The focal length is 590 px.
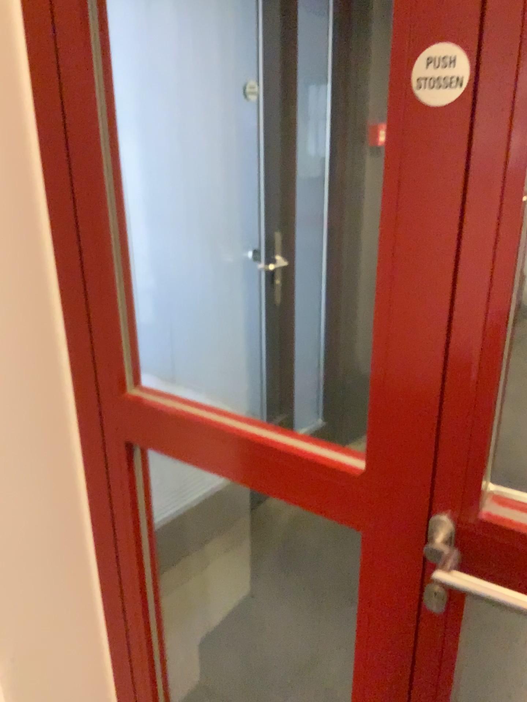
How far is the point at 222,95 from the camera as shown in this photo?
5.14 ft

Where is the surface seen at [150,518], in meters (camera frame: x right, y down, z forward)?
(-0.24, 0.37, 1.26)

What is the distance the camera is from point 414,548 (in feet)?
2.64

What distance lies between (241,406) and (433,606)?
3.69ft

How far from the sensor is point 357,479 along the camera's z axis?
0.82 m

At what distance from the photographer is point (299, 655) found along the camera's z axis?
1.85 metres

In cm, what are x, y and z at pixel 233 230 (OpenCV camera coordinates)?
(-8, -32, 165)

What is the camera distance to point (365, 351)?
2.86 meters

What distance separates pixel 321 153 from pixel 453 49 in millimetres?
2093

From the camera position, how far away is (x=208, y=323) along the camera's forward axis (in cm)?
162

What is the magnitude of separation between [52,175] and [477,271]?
0.71m

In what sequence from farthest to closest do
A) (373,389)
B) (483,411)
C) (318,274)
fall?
(318,274) > (373,389) > (483,411)

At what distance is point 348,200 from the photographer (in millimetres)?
2658

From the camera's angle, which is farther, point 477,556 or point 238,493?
point 238,493

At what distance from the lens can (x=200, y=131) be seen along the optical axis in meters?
1.46

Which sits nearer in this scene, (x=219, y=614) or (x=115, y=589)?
(x=115, y=589)

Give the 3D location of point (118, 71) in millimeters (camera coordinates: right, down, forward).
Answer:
(-669, -1262, 2748)

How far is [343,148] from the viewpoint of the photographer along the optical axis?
2.60m

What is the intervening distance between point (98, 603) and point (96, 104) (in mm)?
1028

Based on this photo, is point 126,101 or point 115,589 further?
point 126,101

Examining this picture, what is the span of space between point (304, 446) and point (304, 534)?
1.63m

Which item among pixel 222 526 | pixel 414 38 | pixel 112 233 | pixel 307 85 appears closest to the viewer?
pixel 414 38

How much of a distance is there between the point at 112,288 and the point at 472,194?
62 cm
